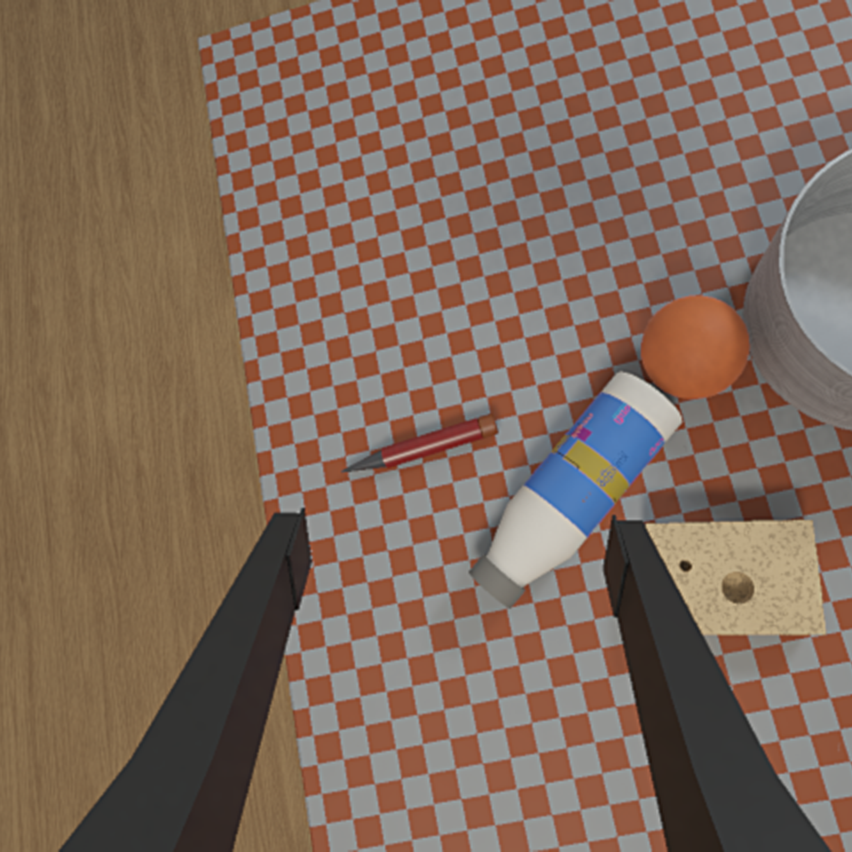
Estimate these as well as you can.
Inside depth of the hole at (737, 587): 1.2 cm
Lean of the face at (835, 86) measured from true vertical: 90°
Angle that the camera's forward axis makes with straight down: 16°
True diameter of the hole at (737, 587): 1.6 cm
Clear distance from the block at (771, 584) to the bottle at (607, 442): 1.9 cm
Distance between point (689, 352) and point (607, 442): 6.2 cm
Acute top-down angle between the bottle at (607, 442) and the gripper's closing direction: 50°
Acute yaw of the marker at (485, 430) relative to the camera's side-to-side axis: 15°
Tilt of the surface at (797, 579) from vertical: 90°
